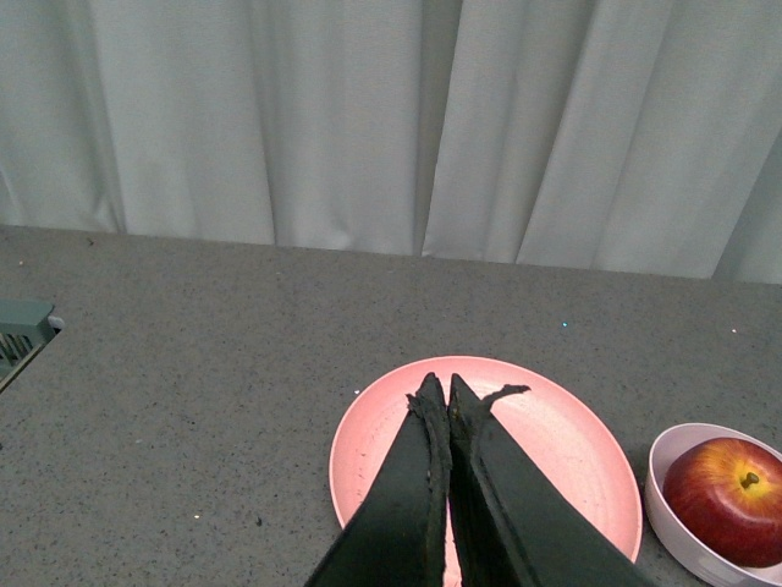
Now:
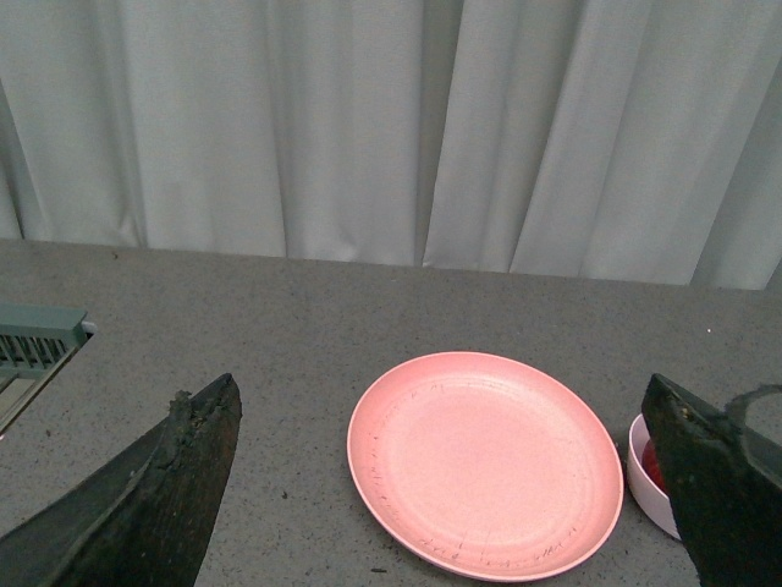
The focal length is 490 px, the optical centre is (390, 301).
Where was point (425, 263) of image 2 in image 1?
[425, 252]
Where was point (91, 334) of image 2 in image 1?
[58, 330]
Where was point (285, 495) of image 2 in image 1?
[259, 522]
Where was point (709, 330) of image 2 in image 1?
[734, 330]
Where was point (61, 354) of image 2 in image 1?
[28, 350]
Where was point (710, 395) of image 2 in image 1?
[736, 406]
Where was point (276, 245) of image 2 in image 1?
[264, 231]
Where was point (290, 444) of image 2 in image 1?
[268, 461]
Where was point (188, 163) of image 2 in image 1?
[166, 142]
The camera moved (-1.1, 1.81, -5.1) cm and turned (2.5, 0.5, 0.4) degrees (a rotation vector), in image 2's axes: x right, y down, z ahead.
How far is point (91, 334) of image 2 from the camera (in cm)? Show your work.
Same point in image 1: (58, 330)
Lens distortion: small
Without the rotation = (58, 330) rotated by (-2.5, -0.5, -0.4) degrees = (51, 354)
Disparity in x = 51 - 91 = -40 px
Pixels from centre = 51 - 390 = -339 px
Depth = (focal length * move right - pixels from centre * move ahead) / disparity = (490 * (-1.1) - (-339) * (-5.1)) / (-40) = (-539 - 1728.9) / (-40) = -2267.9 / (-40) = 56.7 cm
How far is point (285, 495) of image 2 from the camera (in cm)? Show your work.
Same point in image 1: (259, 522)
Lens distortion: small
Without the rotation = (259, 522) rotated by (-2.5, -0.5, -0.4) degrees = (253, 550)
Disparity in y = 550 - 495 = 55 px
Pixels from centre = 550 - 301 = 249 px
Depth = (focal length * move down - pixels from centre * move ahead) / disparity = (490 * 1.81 - 249 * (-5.1)) / 55 = (886.9 - (-1269.9)) / 55 = 2156.8 / 55 = 39.2 cm
